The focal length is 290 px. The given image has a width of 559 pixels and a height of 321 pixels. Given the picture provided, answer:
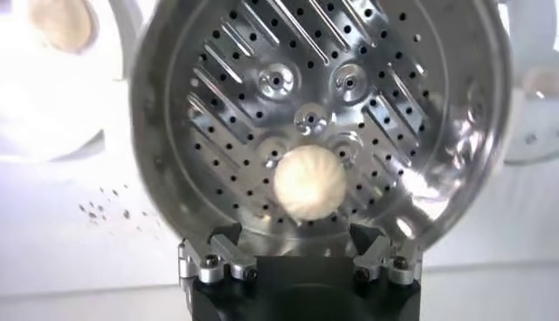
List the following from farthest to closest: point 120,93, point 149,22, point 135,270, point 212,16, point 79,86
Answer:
1. point 135,270
2. point 79,86
3. point 212,16
4. point 120,93
5. point 149,22

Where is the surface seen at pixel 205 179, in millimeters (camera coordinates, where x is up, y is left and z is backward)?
(-19, 83, -306)

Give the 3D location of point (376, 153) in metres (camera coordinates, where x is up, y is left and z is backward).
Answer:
(0.008, -0.102, -0.312)

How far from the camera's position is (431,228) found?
0.267 metres

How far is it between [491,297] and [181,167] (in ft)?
1.780

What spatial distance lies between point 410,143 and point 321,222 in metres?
0.132

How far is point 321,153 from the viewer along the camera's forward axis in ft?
0.917

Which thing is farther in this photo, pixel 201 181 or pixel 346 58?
pixel 201 181

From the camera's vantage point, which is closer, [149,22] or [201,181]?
[149,22]

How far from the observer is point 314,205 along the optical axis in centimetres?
27.7

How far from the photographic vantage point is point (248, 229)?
1.083 ft

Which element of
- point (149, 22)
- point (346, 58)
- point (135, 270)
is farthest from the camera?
point (135, 270)

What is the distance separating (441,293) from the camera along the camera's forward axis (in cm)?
49.1

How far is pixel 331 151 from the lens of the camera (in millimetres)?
306

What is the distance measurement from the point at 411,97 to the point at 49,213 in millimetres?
559

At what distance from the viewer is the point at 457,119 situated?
11.06 inches

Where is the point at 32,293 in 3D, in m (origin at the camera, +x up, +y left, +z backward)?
(-0.236, 0.447, -0.508)

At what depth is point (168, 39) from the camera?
22.3 centimetres

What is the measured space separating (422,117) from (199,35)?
0.775 ft

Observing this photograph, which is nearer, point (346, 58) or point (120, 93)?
point (120, 93)

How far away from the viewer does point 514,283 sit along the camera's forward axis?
1.660 ft

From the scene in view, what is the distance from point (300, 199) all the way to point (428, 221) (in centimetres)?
12.4

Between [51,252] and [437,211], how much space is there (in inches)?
23.38
